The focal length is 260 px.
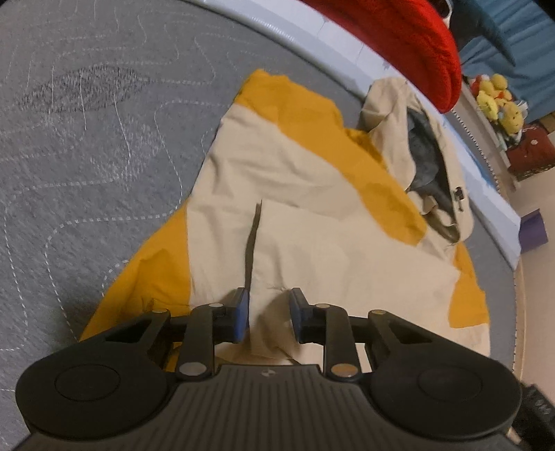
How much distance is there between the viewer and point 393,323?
0.09 meters

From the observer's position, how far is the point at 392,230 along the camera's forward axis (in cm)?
27.1

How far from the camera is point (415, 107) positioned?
1.388ft

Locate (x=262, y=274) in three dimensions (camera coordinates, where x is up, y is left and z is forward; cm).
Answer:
(-2.9, 0.6, 16.9)

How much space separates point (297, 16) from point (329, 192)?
39.9 cm

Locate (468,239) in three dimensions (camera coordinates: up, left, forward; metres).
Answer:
(-0.019, -0.485, 0.496)

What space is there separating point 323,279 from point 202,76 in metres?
0.26

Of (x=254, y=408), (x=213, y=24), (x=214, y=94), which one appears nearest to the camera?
(x=254, y=408)

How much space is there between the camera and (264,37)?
347mm

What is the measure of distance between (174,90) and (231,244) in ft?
0.60

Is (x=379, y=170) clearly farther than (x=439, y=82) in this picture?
No

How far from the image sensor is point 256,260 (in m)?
0.17

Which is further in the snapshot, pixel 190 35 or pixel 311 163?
pixel 190 35

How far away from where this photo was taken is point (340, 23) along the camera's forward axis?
426 millimetres

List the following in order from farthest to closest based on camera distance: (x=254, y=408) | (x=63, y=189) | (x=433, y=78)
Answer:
(x=433, y=78), (x=63, y=189), (x=254, y=408)

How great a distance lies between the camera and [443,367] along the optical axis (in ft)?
0.17

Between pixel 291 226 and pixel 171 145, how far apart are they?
12.9cm

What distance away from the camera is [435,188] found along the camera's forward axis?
13.82 inches

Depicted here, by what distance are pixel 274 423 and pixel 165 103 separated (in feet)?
0.88

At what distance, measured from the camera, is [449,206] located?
35.5cm

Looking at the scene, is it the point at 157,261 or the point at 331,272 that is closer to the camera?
the point at 157,261

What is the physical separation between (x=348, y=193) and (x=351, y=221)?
2.7 centimetres

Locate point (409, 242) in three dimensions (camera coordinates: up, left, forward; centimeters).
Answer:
(-1.3, -17.2, 28.7)
